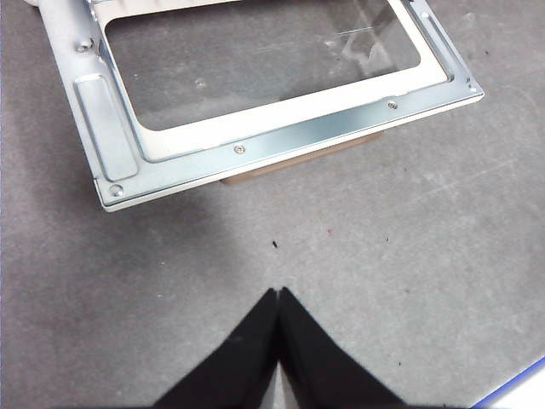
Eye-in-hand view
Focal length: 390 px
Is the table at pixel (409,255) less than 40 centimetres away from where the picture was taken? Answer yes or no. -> Yes
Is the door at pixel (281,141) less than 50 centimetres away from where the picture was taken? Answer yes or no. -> Yes
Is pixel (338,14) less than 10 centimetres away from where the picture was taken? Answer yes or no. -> No
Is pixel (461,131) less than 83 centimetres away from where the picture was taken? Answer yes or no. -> Yes
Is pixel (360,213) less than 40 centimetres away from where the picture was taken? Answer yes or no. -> Yes
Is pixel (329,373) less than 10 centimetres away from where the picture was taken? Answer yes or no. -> Yes
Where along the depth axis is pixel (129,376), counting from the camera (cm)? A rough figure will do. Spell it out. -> Twenty-three centimetres
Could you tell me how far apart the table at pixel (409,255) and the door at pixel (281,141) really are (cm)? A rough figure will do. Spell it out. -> Thirteen centimetres
